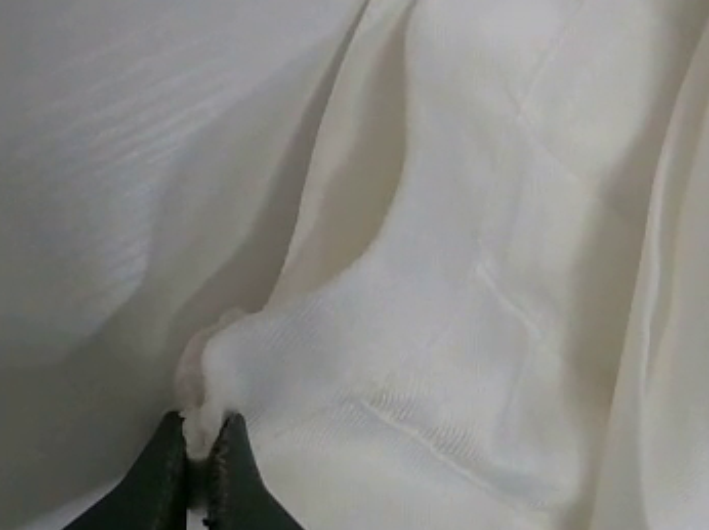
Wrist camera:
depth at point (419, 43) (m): 0.156
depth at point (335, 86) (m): 0.147
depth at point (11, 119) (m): 0.113
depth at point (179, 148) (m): 0.131
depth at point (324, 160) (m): 0.149
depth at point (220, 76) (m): 0.133
